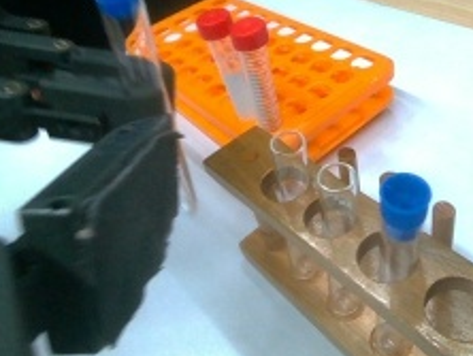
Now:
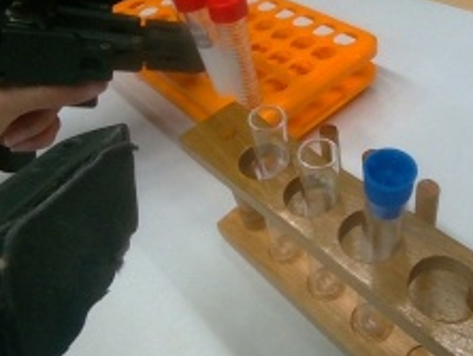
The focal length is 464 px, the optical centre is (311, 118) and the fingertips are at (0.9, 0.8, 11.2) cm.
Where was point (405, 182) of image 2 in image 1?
[420, 204]
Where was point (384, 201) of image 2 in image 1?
[399, 223]
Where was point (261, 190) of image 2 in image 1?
[282, 212]
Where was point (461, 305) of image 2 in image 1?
out of view
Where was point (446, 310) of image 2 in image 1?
[464, 331]
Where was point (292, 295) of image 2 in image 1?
[313, 314]
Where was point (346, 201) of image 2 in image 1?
[363, 223]
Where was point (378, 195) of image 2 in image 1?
[393, 217]
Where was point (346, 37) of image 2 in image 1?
[363, 60]
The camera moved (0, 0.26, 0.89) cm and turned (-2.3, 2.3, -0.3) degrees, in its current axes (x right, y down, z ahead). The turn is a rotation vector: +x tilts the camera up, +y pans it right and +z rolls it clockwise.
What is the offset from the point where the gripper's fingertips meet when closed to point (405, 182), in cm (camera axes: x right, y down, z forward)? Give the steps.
Same point in image 1: (420, 204)
Lens distortion: small
With the camera's turn undone = (420, 204) rotated by (2.3, -2.3, 0.3) degrees = (399, 185)
Parallax in x = 399 - 405 = -6 px, too small to triangulate
Estimated depth: about 13.8 cm
Right of the camera = (x - centre x) * depth / focal length = (405 - 311) * 13.8 / 464 = 2.8 cm
Down from the camera = (y - centre y) * depth / focal length = (182 - 118) * 13.8 / 464 = 1.9 cm
Offset = (right, down, depth) - fingertips = (2.8, 1.9, 13.8) - (0.9, 0.8, 11.2) = (1.9, 1.1, 2.6) cm
Would closing now pinch that exact spot? no
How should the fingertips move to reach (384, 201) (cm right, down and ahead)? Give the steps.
Same point in image 1: (399, 223)
Lens distortion: small
With the camera's turn undone = (399, 223) rotated by (2.3, -2.3, 0.3) degrees = (379, 203)
Parallax in x = 379 - 384 = -5 px, too small to triangulate
Estimated depth: about 13.9 cm
Right of the camera = (x - centre x) * depth / focal length = (384 - 311) * 13.9 / 464 = 2.2 cm
Down from the camera = (y - centre y) * depth / focal length = (201 - 118) * 13.9 / 464 = 2.5 cm
Offset = (right, down, depth) - fingertips = (2.2, 2.5, 13.9) - (0.9, 0.8, 11.2) = (1.3, 1.7, 2.7) cm
Would closing now pinch that exact spot? no
